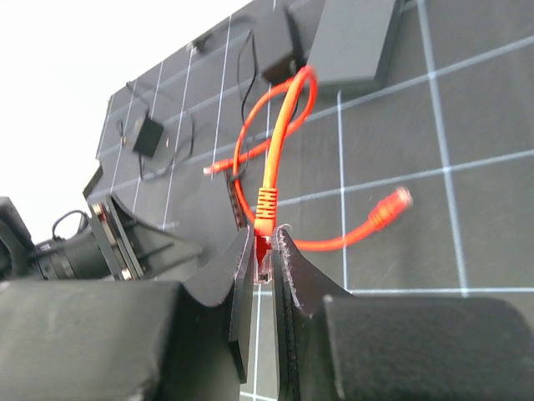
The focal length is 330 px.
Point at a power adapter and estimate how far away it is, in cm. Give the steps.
Pixel: (279, 46)
Edge pixels: (256, 52), (299, 40)
Size in the image = √((299 − 256)² + (52 − 40)²) = 45 px
Physical size ≈ 6.4 cm
Depth = focal length × physical size ÷ size in the image = 330 × 6.4 ÷ 45 = 46.9 cm
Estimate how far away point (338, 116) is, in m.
0.391
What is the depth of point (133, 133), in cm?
60.6
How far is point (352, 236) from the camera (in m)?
0.333
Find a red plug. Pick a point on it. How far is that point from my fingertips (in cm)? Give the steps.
Where the fingertips would meet: at (262, 239), depth ≈ 14.9 cm
Red plug: at (388, 209), depth ≈ 31.9 cm
Ahead = object depth − fingertip depth = 31.9 − 14.9 = 17.0 cm
Right of the fingertips ≈ 12.0 cm
Down from the fingertips ≈ -0.9 cm
Total distance = √(ahead² + right² + down²) = √(17.0² + 12.0² + (-0.9)²) = 20.8 cm
